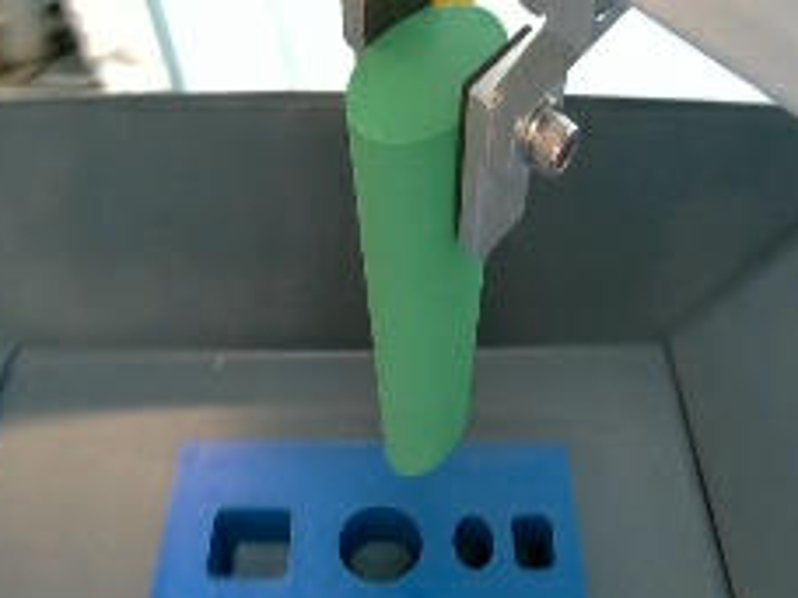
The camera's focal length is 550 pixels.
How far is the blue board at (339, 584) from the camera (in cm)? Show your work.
Actual size ~ 22.7 cm
Edge pixels: (155, 584), (582, 584)
Size in pixels = 582 - 155 = 427 px
Depth = focal length * actual size / size in pixels = 550 * 22.7 / 427 = 29.2 cm
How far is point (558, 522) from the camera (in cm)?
30.6
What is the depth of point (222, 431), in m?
0.377
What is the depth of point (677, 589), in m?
0.339
